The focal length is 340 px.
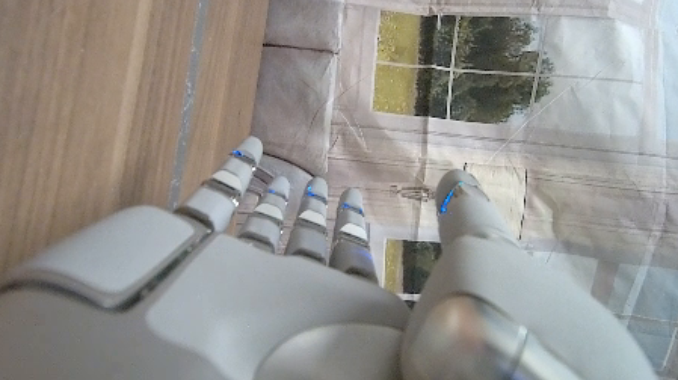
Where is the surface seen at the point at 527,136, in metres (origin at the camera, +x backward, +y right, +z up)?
(-0.555, 0.307, 0.081)

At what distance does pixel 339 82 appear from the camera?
1.760 ft

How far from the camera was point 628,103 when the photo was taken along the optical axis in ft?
1.740

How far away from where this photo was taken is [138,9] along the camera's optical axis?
6.64 inches

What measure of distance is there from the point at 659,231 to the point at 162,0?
0.736 meters

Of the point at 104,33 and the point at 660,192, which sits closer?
the point at 104,33

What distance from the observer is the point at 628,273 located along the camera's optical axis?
574 millimetres

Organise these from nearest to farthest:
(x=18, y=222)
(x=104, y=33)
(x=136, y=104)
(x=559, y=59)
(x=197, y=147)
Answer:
(x=18, y=222) → (x=104, y=33) → (x=136, y=104) → (x=197, y=147) → (x=559, y=59)

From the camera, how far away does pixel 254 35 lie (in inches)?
17.72

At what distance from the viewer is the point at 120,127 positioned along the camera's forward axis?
168 millimetres

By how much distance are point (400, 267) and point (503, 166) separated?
230mm

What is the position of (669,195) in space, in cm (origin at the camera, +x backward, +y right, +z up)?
(-55.1, 52.6, -0.7)

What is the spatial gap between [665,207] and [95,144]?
0.749m

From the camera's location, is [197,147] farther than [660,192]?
No

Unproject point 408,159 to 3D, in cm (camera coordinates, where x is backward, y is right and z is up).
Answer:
(-54.8, 11.2, 4.7)

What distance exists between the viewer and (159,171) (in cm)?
21.9

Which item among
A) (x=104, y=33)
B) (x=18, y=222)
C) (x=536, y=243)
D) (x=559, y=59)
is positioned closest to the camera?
(x=18, y=222)

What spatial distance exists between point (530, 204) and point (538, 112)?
0.141m

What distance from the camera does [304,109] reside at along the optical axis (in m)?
0.535

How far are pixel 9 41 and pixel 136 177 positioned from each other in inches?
3.91

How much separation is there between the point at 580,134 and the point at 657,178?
0.450 feet

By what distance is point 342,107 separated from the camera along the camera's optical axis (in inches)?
21.24

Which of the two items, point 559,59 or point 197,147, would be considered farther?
point 559,59
